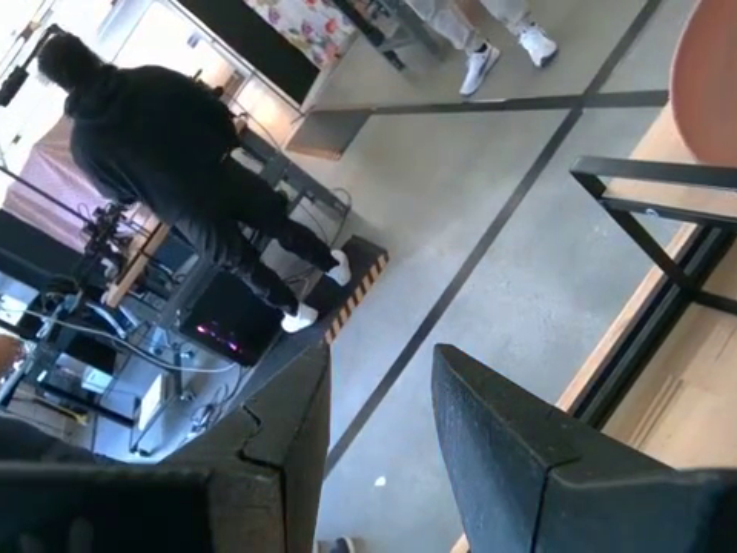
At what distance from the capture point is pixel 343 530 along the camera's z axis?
1.712 metres

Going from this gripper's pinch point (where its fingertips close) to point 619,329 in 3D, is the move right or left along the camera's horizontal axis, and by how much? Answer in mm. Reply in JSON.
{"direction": "right", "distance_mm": 198}

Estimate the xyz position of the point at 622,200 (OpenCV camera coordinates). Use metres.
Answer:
(0.157, -0.047, 0.315)

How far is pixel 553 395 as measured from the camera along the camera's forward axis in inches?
55.87

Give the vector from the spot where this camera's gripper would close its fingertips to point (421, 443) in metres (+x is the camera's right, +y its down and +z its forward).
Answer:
(0.170, 0.539, 1.560)

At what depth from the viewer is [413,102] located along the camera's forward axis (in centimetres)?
336.0

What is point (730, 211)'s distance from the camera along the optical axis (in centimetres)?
25.4

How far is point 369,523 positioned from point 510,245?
1.105 meters

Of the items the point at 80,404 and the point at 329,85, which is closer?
the point at 80,404

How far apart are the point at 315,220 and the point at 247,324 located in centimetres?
88.7

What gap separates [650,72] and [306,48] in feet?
11.792

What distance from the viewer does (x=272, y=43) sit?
14.598ft

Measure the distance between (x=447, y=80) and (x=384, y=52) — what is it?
37.53 inches

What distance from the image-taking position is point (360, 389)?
2.086 metres

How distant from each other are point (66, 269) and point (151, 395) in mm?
1089

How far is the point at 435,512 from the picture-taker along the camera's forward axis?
1.480 m

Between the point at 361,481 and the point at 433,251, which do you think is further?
the point at 433,251

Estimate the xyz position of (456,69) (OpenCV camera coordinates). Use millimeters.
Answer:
(546, -1291, 3143)

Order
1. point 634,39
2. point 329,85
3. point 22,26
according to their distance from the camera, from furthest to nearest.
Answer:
1. point 329,85
2. point 22,26
3. point 634,39

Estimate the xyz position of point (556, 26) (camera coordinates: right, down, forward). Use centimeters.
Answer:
(94.1, -125.4, 254.4)

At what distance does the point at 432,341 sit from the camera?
75.32 inches

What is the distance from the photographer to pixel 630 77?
193.7cm

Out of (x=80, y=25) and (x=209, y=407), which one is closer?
(x=209, y=407)

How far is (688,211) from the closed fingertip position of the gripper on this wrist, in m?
0.243

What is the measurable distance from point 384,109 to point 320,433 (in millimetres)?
3818

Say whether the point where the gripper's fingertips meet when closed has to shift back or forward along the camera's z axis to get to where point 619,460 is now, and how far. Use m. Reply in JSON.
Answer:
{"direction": "back", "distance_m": 0.048}

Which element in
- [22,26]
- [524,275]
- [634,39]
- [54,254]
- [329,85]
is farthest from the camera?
[329,85]
